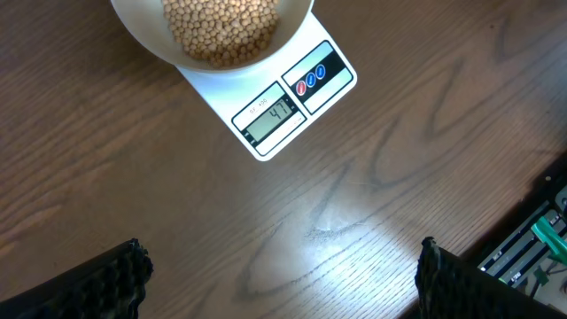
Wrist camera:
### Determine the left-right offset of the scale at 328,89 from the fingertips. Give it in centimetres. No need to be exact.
right by 5 centimetres

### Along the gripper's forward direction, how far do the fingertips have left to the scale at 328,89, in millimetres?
259 millimetres

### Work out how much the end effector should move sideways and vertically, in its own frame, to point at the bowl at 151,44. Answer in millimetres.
left by 109 millimetres and up by 53 millimetres

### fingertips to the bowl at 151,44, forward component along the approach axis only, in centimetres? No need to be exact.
18 centimetres

